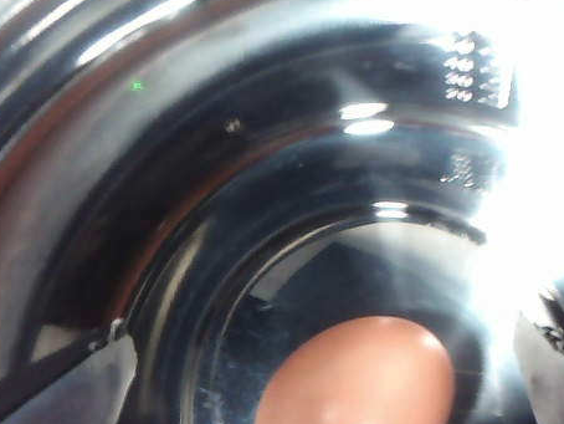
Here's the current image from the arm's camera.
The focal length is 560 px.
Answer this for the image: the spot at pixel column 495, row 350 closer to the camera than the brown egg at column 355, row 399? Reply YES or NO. NO.
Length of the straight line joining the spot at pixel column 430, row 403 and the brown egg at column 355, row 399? About 1.8 cm.
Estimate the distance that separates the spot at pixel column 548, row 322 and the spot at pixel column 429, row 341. About 5.8 cm.
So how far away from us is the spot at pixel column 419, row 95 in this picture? About 15.6 cm.
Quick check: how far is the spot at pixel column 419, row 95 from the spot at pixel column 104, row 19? About 8.2 cm.
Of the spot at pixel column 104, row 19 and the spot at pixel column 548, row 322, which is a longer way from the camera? The spot at pixel column 548, row 322.
